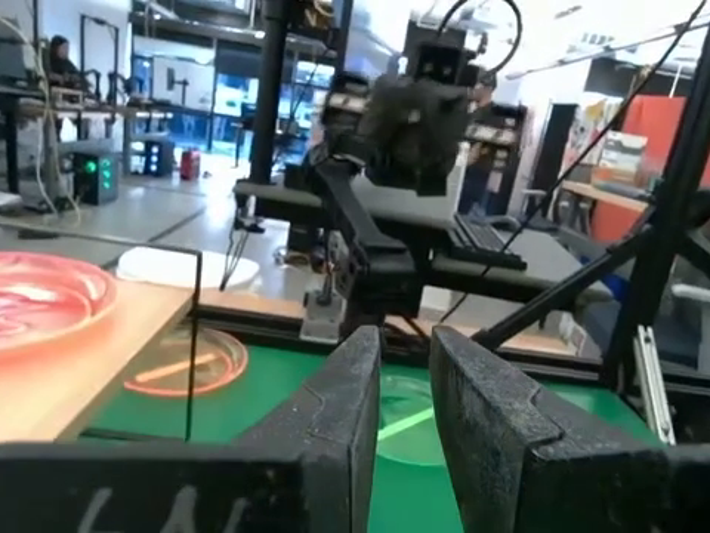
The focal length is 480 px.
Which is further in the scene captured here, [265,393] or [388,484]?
[265,393]

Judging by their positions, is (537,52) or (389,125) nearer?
(389,125)

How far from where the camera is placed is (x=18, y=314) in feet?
0.95

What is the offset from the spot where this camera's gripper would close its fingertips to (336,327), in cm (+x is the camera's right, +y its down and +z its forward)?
(-3.8, 6.4, 55.1)

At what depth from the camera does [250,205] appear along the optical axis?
99.9 cm

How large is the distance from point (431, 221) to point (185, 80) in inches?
162.70

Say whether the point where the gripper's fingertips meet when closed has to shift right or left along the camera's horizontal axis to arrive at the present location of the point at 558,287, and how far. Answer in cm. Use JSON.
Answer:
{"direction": "right", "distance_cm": 25.5}

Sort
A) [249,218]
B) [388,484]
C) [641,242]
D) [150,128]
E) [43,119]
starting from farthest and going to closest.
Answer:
1. [150,128]
2. [43,119]
3. [249,218]
4. [641,242]
5. [388,484]

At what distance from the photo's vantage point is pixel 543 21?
14.715 ft

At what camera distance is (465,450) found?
0.08 metres

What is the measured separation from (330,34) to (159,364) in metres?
0.81

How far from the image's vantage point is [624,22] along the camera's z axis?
14.145 ft

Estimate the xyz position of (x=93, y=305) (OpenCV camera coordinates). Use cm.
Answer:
(-16.6, 2.5, 30.5)

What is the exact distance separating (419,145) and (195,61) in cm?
450.2

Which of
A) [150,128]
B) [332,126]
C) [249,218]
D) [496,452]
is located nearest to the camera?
[496,452]

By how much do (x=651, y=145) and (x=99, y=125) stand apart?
417.2 centimetres

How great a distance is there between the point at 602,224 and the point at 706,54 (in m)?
2.60

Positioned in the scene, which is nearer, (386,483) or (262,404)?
(386,483)

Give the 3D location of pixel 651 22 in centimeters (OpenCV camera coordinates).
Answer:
(267.9, -219.9, 424.8)

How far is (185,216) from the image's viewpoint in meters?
3.73

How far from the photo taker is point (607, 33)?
4.38 m

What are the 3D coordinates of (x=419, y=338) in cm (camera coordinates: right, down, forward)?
(9.1, 10.1, 67.5)

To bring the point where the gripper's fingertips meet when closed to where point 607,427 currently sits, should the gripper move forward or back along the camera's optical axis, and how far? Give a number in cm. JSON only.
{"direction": "back", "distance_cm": 4.8}

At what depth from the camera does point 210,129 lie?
4465mm

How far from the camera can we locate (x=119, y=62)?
418.6 centimetres

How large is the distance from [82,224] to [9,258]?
323.3cm

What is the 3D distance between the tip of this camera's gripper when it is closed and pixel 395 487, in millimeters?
349
